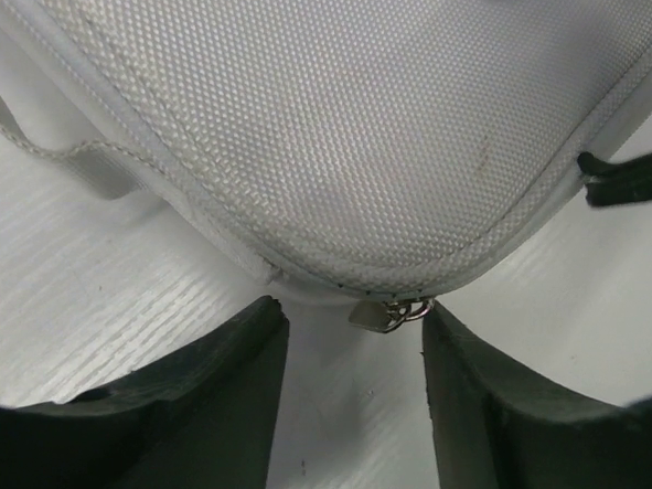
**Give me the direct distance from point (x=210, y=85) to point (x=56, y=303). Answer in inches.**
Roughly 4 inches.

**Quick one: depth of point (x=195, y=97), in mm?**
Roughly 99 millimeters.

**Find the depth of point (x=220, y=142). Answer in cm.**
Roughly 10 centimeters.

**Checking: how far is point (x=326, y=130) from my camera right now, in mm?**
Roughly 104 millimeters.

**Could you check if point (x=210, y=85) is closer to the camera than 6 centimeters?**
No.

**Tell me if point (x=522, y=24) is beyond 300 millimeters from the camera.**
No.

